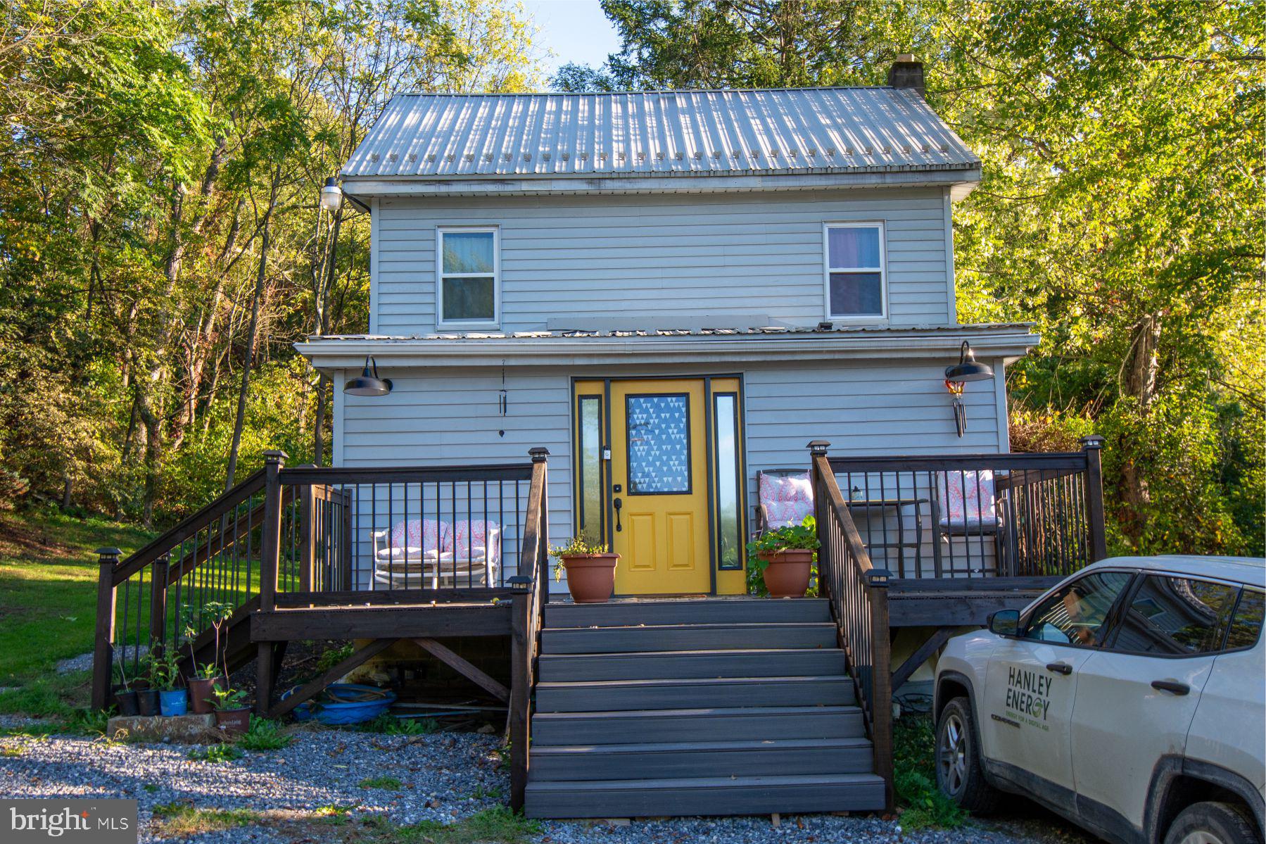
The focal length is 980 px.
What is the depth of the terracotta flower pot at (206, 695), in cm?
717.2
